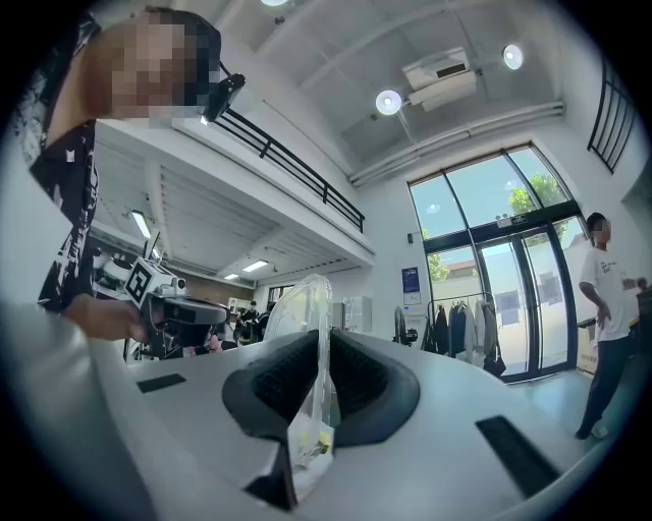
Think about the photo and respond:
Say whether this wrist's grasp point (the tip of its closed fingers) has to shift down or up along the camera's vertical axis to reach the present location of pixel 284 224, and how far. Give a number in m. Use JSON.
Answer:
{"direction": "up", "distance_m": 0.497}

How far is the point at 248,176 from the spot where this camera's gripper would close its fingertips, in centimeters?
186.2

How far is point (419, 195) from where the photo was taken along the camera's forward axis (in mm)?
3306

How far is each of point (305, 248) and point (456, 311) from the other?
9.980 feet

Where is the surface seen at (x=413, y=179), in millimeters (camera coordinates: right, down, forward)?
(2258, -2040, 3451)

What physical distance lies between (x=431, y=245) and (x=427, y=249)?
12.0 centimetres

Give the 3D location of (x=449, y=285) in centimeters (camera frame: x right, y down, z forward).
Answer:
(228.4, 51.2, 238.5)

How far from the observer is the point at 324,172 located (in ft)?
10.826

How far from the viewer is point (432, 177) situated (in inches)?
124.36

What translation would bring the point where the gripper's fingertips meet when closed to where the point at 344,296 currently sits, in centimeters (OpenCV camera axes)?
(44.5, 86.3, 344.6)

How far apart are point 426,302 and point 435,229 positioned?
1.578 metres

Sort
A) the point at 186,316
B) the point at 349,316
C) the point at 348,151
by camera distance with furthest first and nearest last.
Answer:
the point at 348,151
the point at 349,316
the point at 186,316

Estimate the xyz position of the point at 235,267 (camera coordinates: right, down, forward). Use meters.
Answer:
(-2.656, 0.273, 4.150)

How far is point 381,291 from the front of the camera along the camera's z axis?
2.968 metres

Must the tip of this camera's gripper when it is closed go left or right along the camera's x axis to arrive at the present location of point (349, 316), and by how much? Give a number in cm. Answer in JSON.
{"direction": "right", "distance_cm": 46.4}

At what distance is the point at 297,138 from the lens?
2.865 metres

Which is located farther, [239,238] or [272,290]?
[272,290]

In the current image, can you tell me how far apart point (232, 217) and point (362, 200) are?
3.253 m

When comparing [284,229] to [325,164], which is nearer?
[284,229]

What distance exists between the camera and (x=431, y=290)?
2.513 m

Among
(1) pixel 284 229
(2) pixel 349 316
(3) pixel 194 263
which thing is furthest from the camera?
(3) pixel 194 263

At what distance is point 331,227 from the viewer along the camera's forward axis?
7.851 ft

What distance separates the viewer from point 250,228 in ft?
8.610

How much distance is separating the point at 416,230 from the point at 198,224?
4.375 meters

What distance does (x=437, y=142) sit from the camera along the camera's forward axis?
2.591m

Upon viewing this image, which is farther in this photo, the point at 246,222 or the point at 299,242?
the point at 299,242

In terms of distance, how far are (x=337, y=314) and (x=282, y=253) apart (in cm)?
191.1
